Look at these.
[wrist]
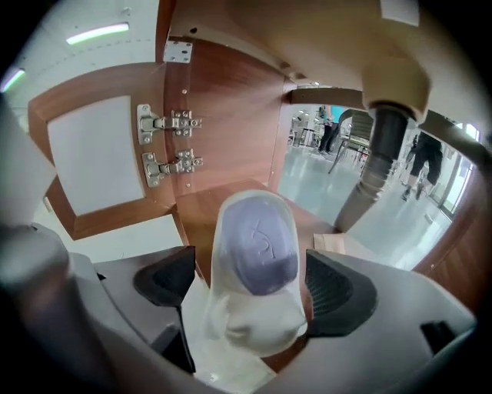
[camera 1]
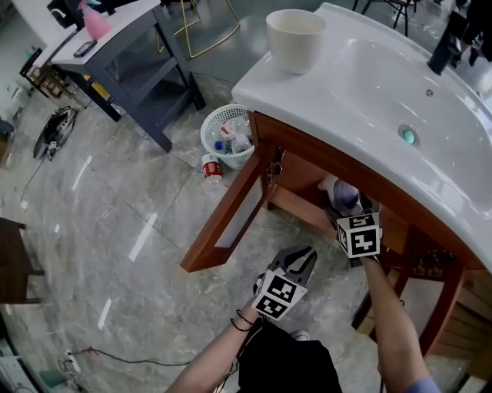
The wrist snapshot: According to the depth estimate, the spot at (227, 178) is 29.7 centimetres from the camera.
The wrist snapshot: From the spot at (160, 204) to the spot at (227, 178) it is 16.9 centimetres.
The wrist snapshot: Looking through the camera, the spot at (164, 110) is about 14.2 centimetres away.
